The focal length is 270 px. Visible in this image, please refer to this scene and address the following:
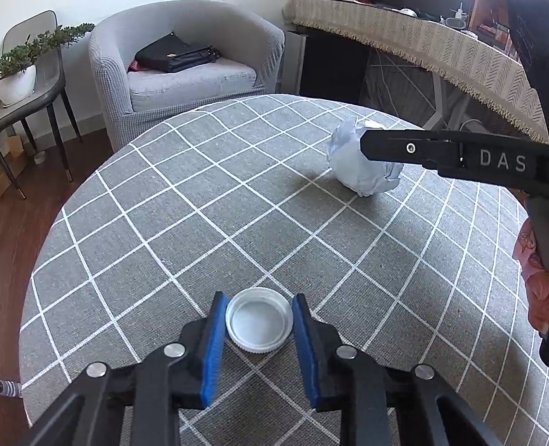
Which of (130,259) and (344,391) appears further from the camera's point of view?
(130,259)

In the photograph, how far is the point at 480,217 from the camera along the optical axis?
7.80 inches

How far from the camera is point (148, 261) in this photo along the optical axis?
138mm

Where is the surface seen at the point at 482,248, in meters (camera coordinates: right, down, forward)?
(0.173, 0.019, 0.171)

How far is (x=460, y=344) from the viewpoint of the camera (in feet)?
0.386

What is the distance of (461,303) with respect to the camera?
0.449 ft

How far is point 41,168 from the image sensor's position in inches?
39.20

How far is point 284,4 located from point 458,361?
5.659ft

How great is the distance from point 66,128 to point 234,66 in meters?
1.063

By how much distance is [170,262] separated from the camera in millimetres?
140

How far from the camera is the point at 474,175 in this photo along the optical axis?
8.1cm

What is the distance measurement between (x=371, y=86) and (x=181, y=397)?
177.5 cm

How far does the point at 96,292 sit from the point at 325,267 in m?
0.131

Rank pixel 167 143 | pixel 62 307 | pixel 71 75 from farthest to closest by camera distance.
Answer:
pixel 71 75
pixel 167 143
pixel 62 307

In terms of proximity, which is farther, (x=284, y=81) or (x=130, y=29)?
(x=284, y=81)

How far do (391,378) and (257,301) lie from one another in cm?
7.5

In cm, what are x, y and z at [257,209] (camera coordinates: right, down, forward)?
(-1.1, -0.9, 17.3)

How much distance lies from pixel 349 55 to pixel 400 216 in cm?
151.0

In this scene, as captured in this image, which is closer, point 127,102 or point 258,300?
point 258,300

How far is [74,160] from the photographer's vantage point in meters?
1.040

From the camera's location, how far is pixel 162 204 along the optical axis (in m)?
0.169

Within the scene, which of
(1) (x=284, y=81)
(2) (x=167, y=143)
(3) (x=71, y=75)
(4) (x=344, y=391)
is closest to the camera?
(4) (x=344, y=391)

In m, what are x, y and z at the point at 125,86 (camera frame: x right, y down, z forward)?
(-0.466, -0.443, 0.670)
